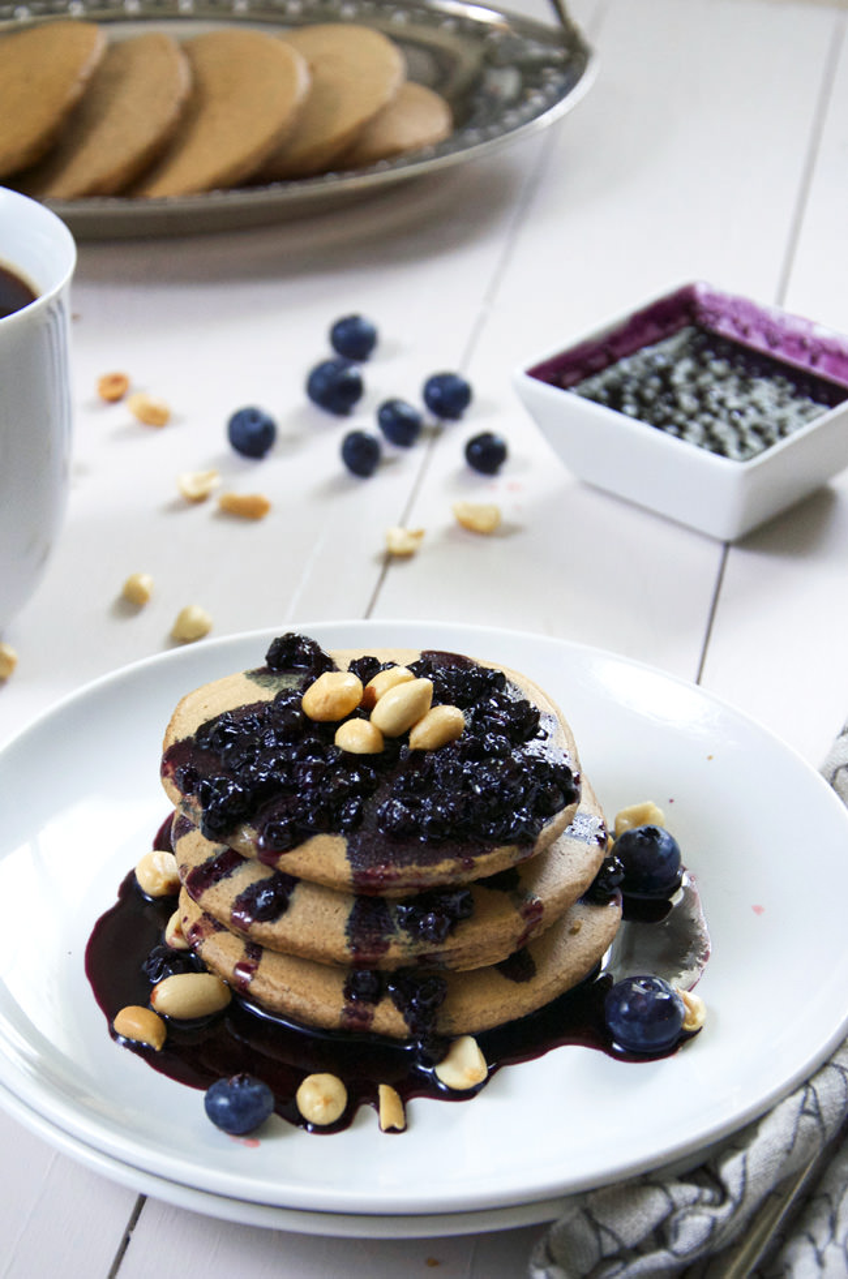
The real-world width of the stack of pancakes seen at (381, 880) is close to 9 cm.
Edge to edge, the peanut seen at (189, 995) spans 1 cm.
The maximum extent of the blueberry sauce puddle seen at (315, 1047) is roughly 12 cm.
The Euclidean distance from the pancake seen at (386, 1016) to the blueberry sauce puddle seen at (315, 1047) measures 2 cm.
